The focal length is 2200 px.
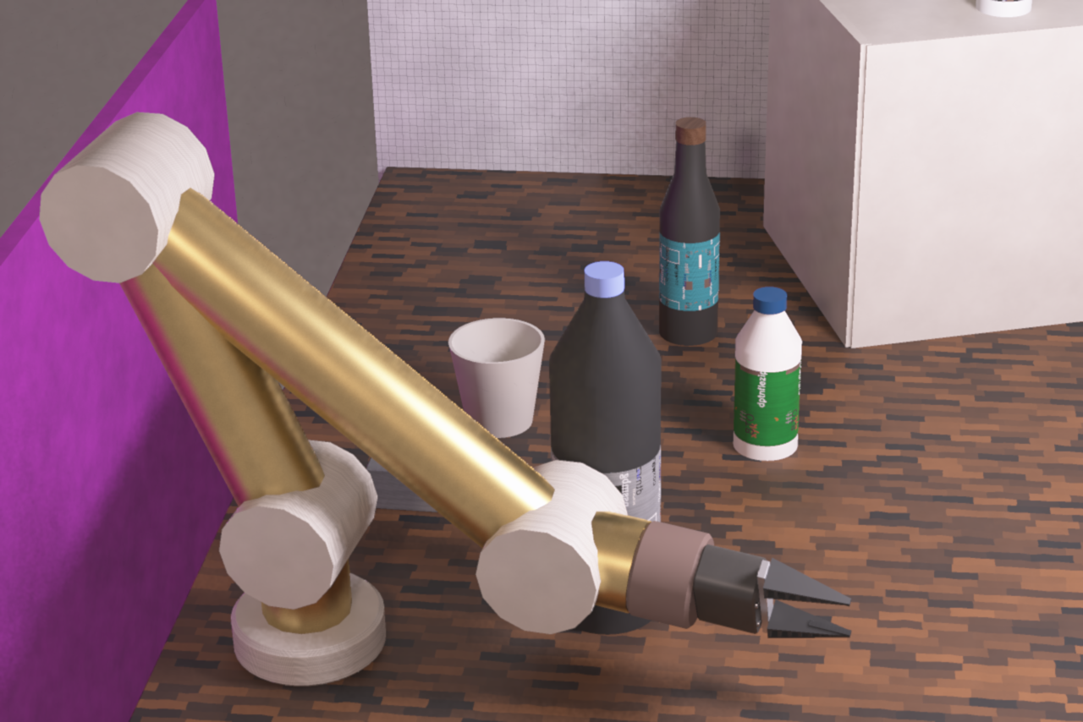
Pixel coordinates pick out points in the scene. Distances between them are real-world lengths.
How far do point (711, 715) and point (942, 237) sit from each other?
674 millimetres

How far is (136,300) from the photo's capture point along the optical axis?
1.643 metres

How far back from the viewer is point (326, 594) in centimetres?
174.2

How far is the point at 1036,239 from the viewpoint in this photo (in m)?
2.204

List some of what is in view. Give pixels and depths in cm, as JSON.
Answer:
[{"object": "bottle", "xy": [766, 380], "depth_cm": 199.4}]

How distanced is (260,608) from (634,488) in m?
0.320

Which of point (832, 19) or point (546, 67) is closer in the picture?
point (832, 19)

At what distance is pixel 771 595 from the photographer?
1629 mm

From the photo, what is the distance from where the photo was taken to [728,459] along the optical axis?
203.8 centimetres

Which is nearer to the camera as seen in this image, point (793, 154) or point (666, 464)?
point (666, 464)

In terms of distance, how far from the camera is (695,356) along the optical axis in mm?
2213

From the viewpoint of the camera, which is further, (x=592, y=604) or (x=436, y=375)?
(x=436, y=375)

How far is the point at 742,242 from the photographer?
244.1 cm

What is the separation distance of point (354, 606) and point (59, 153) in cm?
270.2

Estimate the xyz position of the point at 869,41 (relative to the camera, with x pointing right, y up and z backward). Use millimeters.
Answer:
(309, 301, -2074)

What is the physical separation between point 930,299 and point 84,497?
86.8cm

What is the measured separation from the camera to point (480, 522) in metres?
1.667

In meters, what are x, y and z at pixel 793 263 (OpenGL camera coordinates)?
(0.271, 0.105, -2.375)
